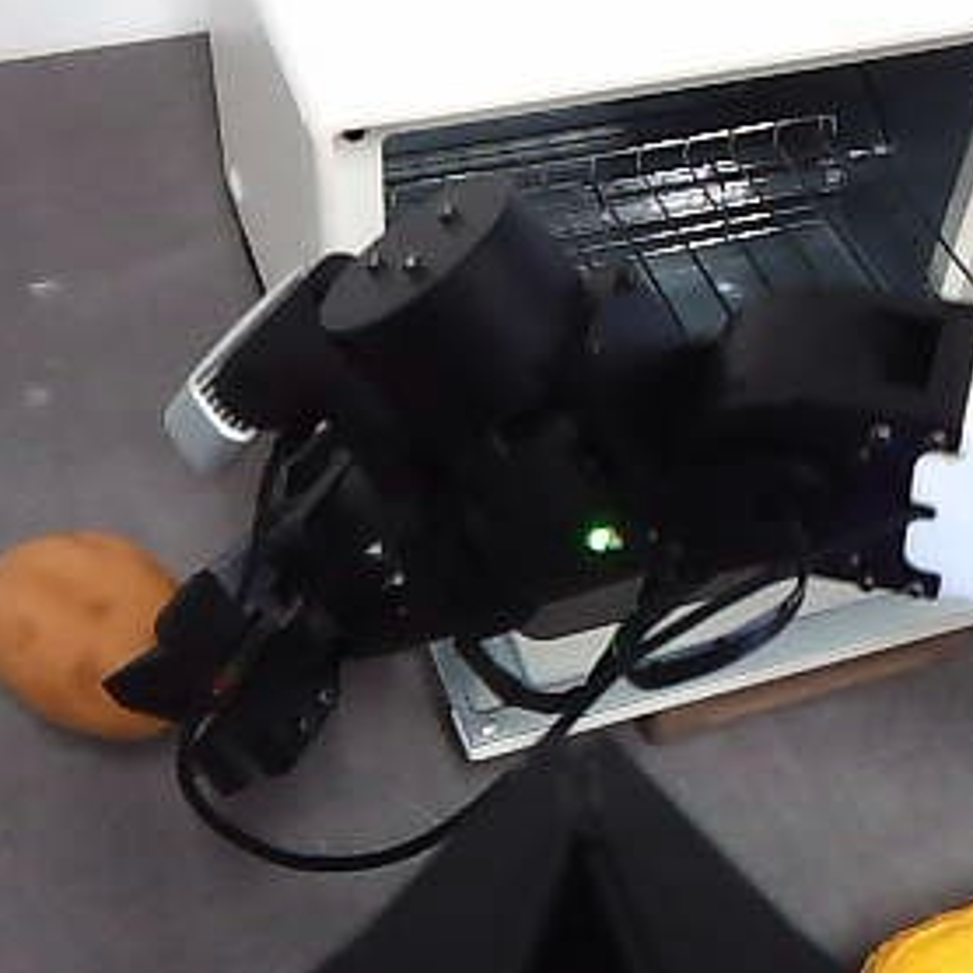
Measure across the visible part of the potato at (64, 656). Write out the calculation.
Physical span ≈ 7.0 cm
Opposite edges: (61, 727), (71, 534)
Apparent span = √((71 − 61)² + (727 − 534)²) = 193 px
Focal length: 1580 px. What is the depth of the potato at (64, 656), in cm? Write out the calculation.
Depth = focal length × physical span / apparent span = 1580 × 7.0 / 193 = 57.3 cm
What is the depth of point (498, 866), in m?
0.10
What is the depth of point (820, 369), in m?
0.38
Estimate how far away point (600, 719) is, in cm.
56.5
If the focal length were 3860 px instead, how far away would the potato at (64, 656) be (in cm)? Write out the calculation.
Depth = focal length × physical span / apparent span = 3860 × 7.0 / 193 = 140.0 cm
